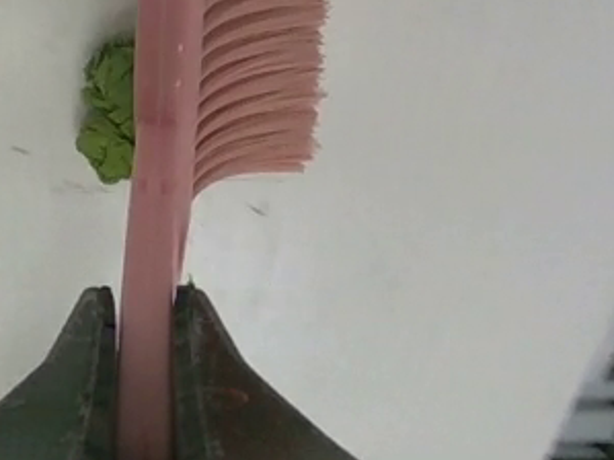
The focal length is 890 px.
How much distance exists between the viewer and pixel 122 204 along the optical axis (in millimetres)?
292

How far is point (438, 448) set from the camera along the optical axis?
39.8 cm

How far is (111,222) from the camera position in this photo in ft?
0.972

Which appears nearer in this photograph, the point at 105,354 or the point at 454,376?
the point at 105,354

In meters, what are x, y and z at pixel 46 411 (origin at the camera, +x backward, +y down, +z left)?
(-0.089, 0.019, 0.027)

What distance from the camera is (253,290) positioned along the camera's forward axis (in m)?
0.325

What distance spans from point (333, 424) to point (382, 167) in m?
0.129

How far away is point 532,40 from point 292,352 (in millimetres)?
145

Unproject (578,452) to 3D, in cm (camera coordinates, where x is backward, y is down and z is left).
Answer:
(-46.9, 11.0, -13.1)

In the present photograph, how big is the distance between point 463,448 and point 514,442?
22mm

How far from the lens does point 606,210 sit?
12.88 inches

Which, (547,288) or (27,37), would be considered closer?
(27,37)

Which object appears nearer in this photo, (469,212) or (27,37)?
(27,37)

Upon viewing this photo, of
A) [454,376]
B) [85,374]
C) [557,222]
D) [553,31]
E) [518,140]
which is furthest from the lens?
[454,376]

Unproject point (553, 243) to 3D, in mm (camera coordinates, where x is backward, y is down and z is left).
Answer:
(-334, 4, -85)

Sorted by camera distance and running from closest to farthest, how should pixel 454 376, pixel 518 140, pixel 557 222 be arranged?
pixel 518 140 < pixel 557 222 < pixel 454 376

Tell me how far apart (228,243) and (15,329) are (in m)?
0.088

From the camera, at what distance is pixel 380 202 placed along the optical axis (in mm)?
309

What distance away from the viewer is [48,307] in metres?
0.315

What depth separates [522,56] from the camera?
0.927ft

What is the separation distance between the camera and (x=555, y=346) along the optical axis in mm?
368

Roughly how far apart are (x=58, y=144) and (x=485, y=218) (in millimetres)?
149
